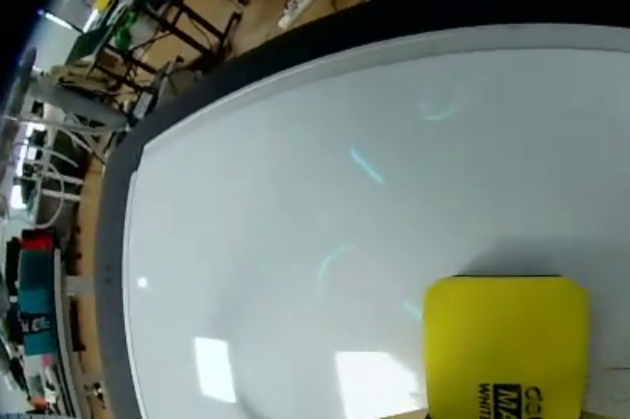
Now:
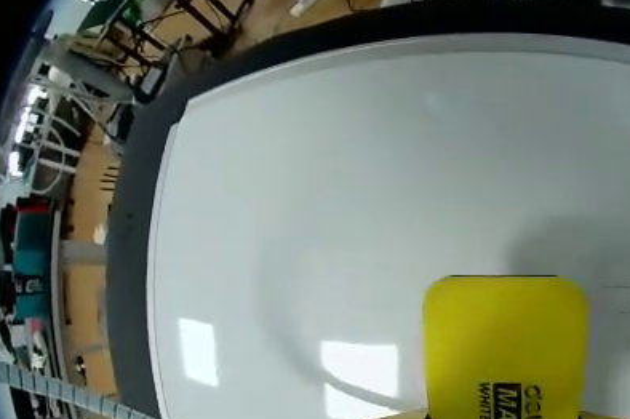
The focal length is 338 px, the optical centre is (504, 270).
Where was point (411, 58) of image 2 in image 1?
[351, 74]
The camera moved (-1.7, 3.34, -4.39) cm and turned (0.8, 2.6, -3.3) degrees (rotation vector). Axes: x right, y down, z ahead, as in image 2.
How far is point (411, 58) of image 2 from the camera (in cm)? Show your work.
Match in image 1: (351, 74)
Lens distortion: too large to triangulate
Depth by eye ≈ 17.2 cm
